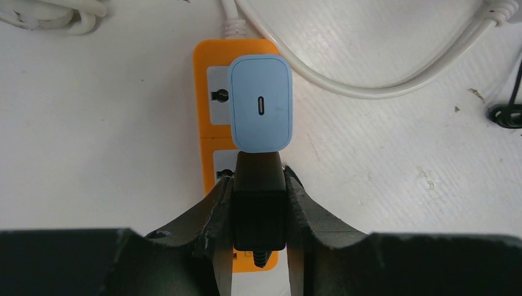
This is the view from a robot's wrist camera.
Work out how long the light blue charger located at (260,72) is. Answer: 4.1 centimetres
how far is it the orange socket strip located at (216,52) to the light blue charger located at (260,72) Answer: 5.0 centimetres
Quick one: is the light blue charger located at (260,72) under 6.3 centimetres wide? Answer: yes
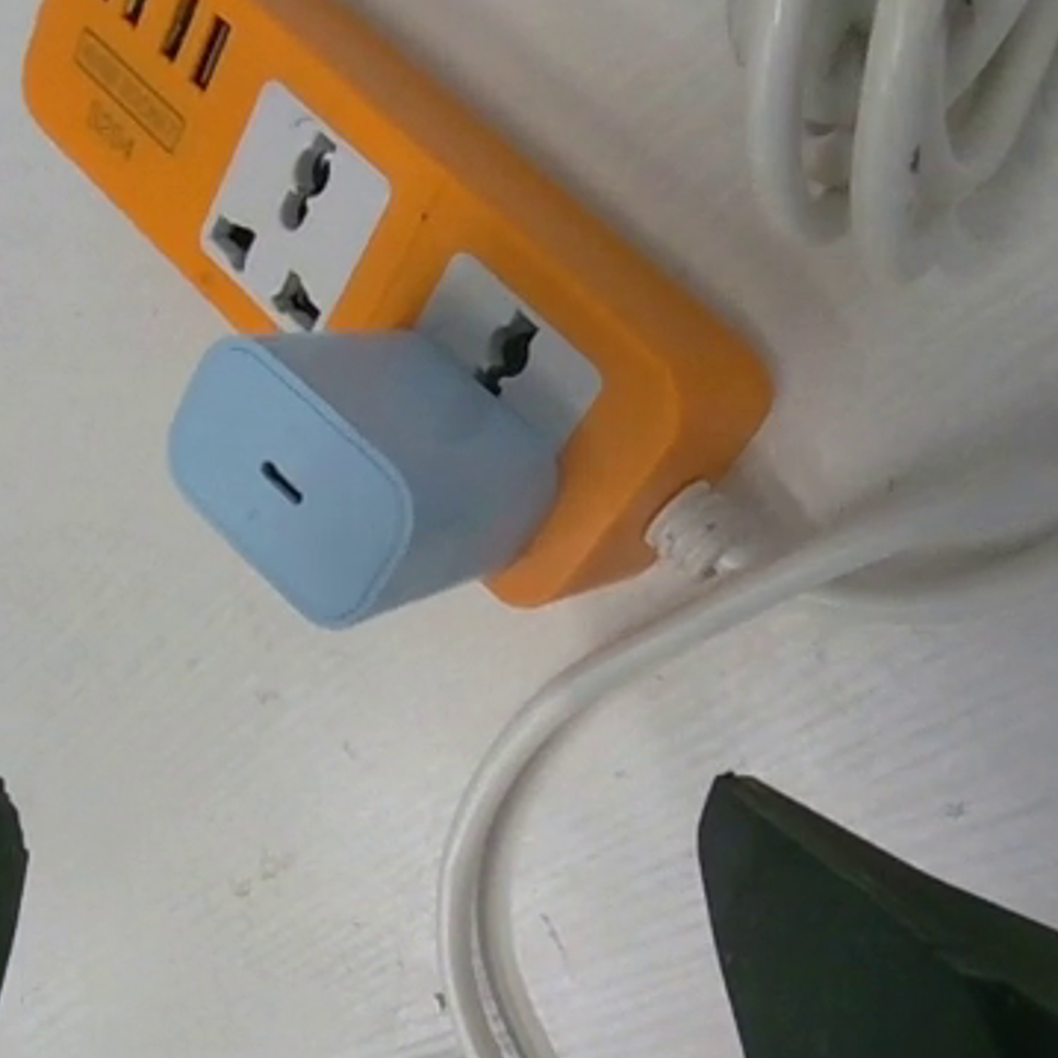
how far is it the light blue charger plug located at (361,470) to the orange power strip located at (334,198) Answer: 6.7 centimetres
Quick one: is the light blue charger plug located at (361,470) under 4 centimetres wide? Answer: no
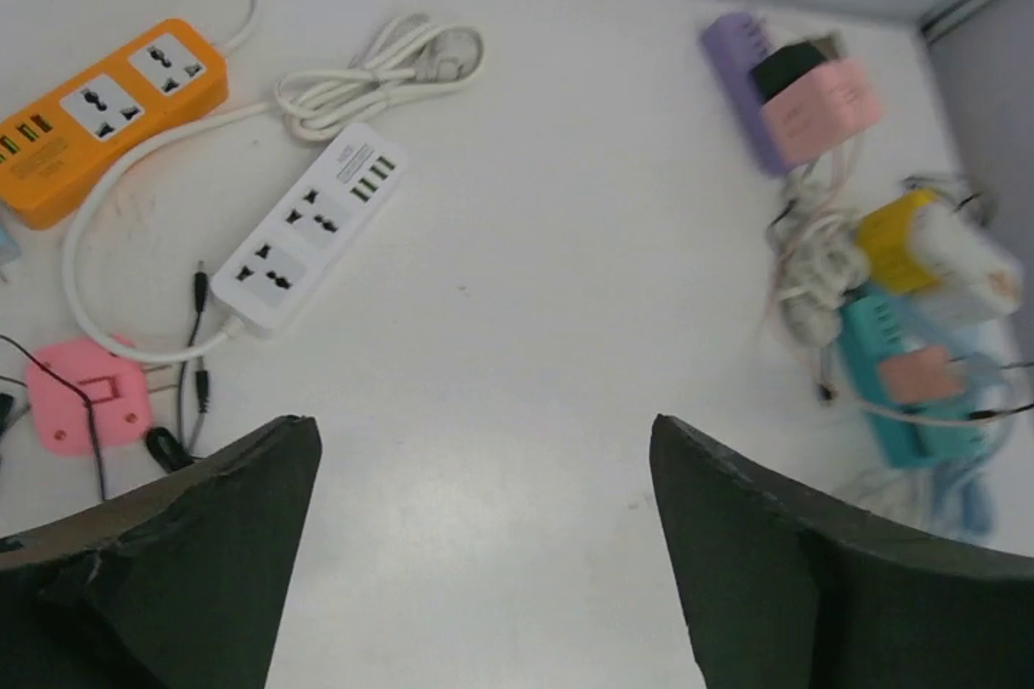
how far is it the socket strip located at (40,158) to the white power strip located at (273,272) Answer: 14.6 centimetres
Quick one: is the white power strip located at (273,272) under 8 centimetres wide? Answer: yes
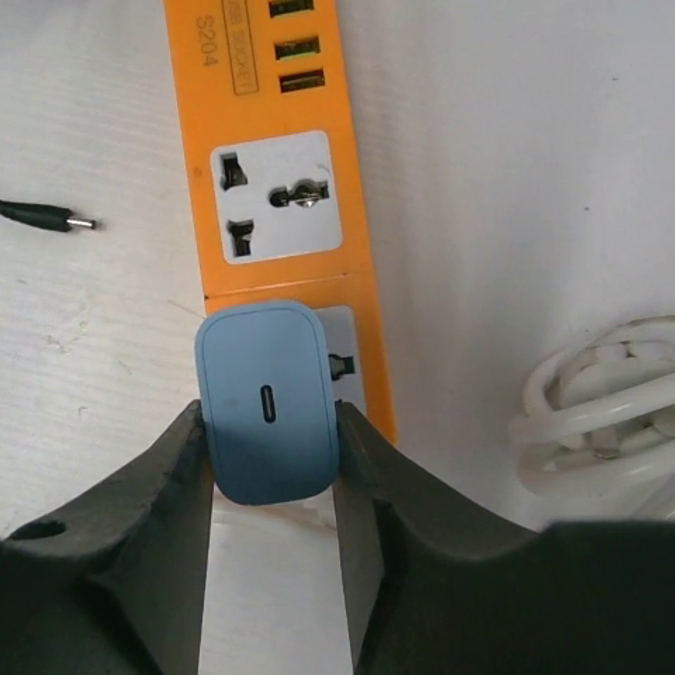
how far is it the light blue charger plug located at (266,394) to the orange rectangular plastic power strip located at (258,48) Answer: 10.0 centimetres
